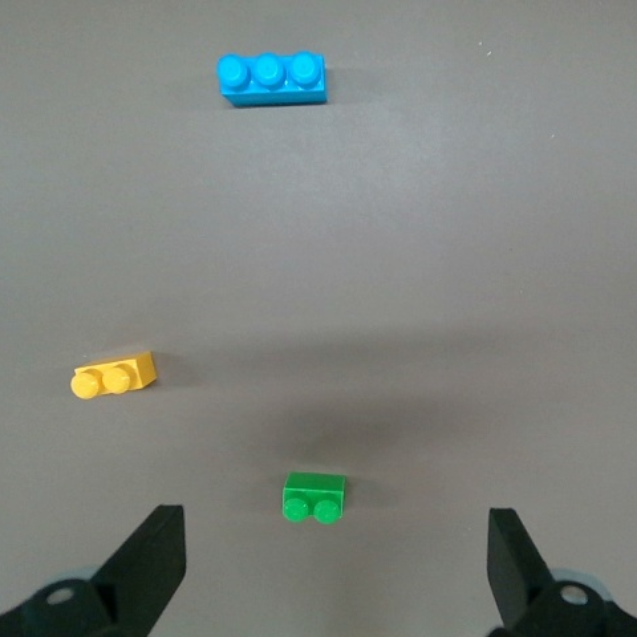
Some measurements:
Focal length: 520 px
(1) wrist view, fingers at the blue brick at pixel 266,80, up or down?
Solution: Up.
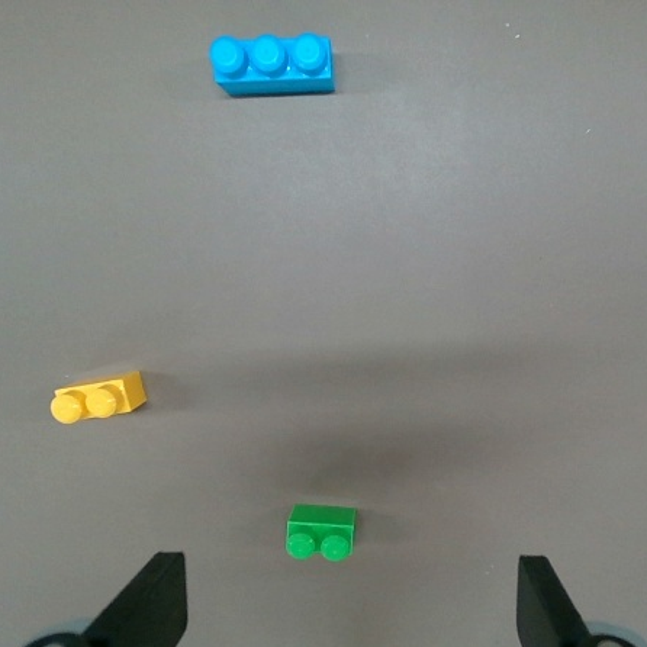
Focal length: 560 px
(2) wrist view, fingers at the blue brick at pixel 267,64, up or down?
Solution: Up.
